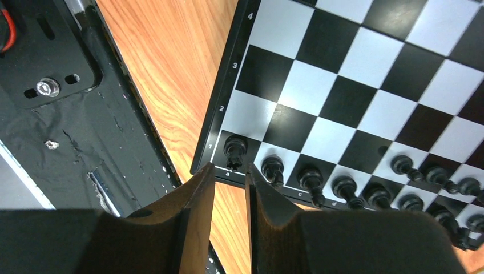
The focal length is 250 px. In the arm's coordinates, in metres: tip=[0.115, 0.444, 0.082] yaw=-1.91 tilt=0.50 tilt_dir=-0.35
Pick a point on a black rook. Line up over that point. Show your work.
Black rook: at (234, 149)
Where the gripper would land: (231, 142)
Offset right in the picture ≈ 0.002 m
Offset up in the picture ≈ -0.006 m
Picture right, in the arm's axes = (cos(yaw), sin(yaw)) = (cos(-1.91), sin(-1.91)) = (-0.333, -0.943)
Picture up, in the arm's axes = (-sin(yaw), cos(yaw)) = (0.943, -0.333)
Move = offset right × picture right + offset up × picture up = 0.002 × (-0.333, -0.943) + (-0.006) × (0.943, -0.333) = (-0.006, 0.000) m
Goal = tip + move = (0.115, 0.444) + (-0.006, 0.000) = (0.109, 0.444) m
Length of the move = √((-0.006)² + 0.000²) = 0.006 m
Lined up to begin with (within 0.02 m)? 0.006 < 0.02, so yes
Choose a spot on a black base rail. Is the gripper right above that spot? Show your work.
Black base rail: at (51, 86)
Where the gripper would land: (231, 142)
Offset right in the picture ≈ -0.128 m
Offset up in the picture ≈ 0.042 m
Picture right, in the arm's axes = (cos(yaw), sin(yaw)) = (cos(-1.91), sin(-1.91)) = (-0.333, -0.943)
Picture up, in the arm's axes = (-sin(yaw), cos(yaw)) = (0.943, -0.333)
Move = offset right × picture right + offset up × picture up = -0.128 × (-0.333, -0.943) + 0.042 × (0.943, -0.333) = (0.082, 0.107) m
Goal = tip + move = (0.115, 0.444) + (0.082, 0.107) = (0.197, 0.551) m
Length of the move = √(0.082² + 0.107²) = 0.135 m
Lined up (within 0.02 m)? 0.135 ≥ 0.02, so no
